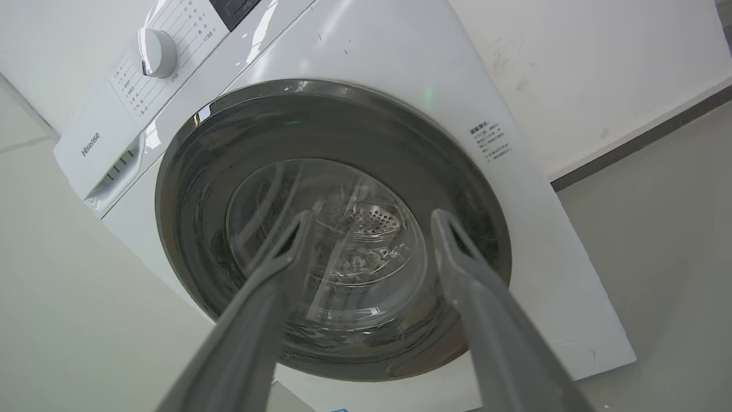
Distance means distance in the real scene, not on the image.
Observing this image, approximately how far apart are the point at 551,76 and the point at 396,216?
725 millimetres

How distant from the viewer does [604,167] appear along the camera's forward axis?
89.4 centimetres

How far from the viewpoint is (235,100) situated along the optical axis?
317 mm

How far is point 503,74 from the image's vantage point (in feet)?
2.76

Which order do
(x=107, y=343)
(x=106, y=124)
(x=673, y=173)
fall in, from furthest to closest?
(x=107, y=343) > (x=673, y=173) > (x=106, y=124)

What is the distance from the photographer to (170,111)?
38.6cm

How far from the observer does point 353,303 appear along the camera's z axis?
1.702 feet

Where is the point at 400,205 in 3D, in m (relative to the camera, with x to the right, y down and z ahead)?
(0.045, -0.001, 0.393)

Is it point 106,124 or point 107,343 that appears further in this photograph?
point 107,343

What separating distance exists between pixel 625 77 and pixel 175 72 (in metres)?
1.06

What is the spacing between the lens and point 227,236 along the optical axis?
459 mm

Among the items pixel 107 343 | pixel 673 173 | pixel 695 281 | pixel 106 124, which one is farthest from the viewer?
pixel 107 343

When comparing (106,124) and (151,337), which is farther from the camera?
(151,337)

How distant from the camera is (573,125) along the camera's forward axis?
0.87 meters

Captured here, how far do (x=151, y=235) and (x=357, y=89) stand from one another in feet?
1.38

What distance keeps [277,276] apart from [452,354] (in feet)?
1.45

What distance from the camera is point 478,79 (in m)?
0.31

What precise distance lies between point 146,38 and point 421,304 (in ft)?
1.63

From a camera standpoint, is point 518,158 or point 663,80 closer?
point 518,158

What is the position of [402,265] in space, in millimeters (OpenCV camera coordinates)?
(57, 93, 471)

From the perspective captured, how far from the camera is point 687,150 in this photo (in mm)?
733

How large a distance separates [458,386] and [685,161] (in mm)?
803

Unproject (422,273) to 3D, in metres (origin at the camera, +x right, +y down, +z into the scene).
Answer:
(0.083, 0.099, 0.433)
